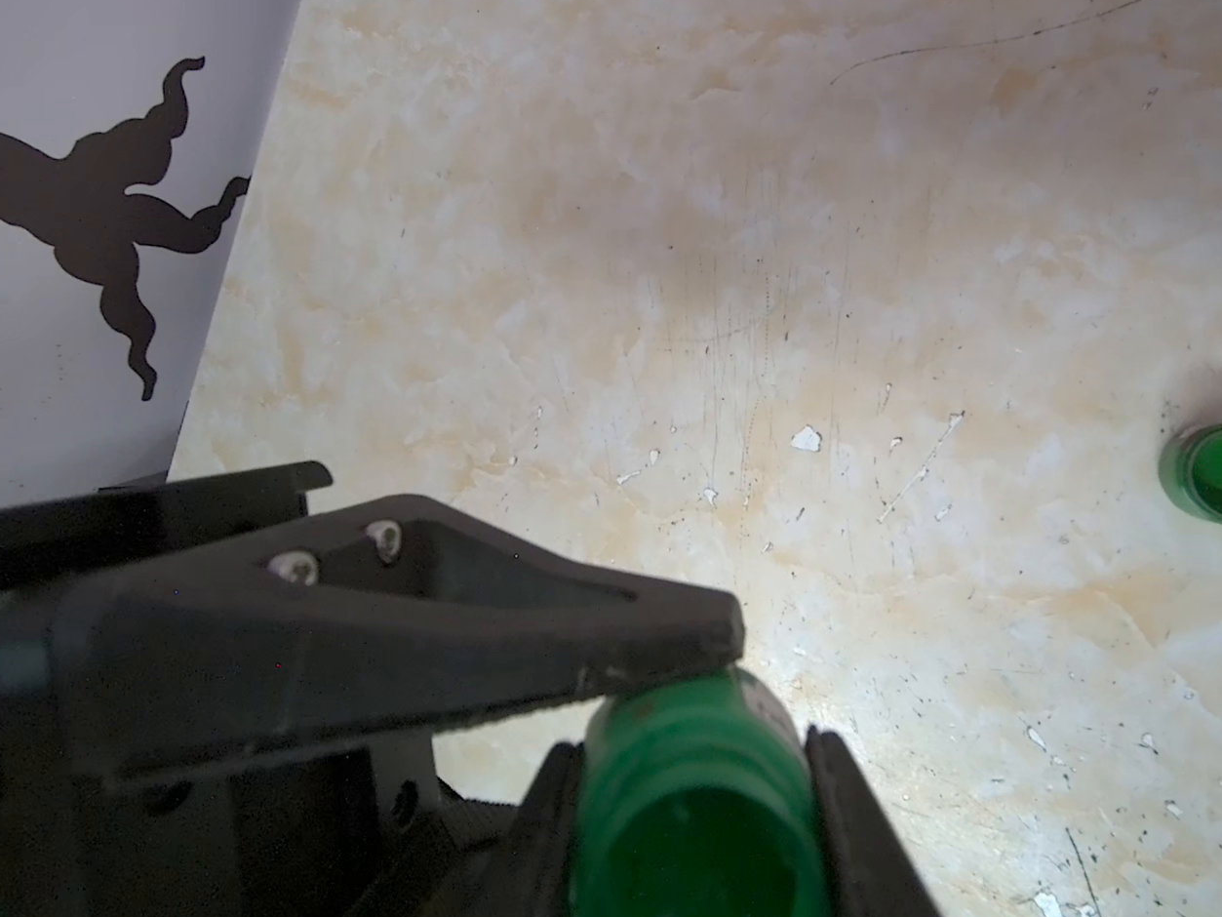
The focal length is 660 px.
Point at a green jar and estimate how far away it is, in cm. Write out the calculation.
Location: (720, 750)
Endpoints: (575, 838), (819, 838)
Span in the image = 819 − 575 = 244 px
Physical span ≈ 2.7 cm
Distance from the camera = focal length × physical span ÷ span in the image = 660 × 2.7 ÷ 244 = 7.3 cm
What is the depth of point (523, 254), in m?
0.380
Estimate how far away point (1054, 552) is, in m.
0.270
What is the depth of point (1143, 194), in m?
0.264
